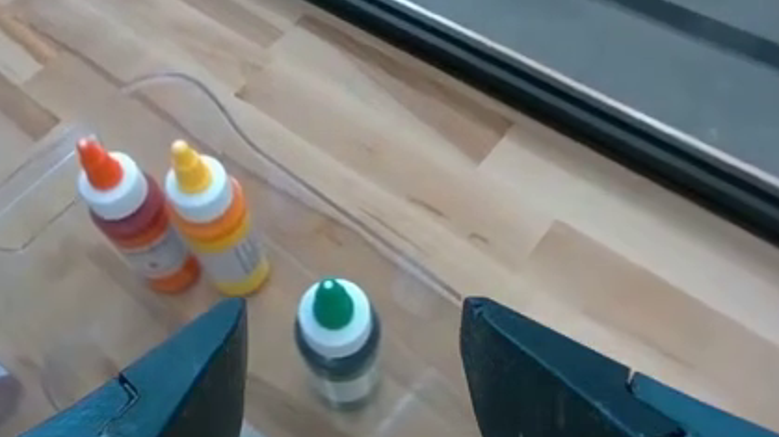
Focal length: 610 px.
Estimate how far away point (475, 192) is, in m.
0.357
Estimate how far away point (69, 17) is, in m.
0.468
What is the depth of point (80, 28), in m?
0.461
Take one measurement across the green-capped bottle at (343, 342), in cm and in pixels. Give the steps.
Real size: about 3.4 cm
Edge pixels: (296, 342), (380, 342)
Size in the image = 380 - 296 = 84 px
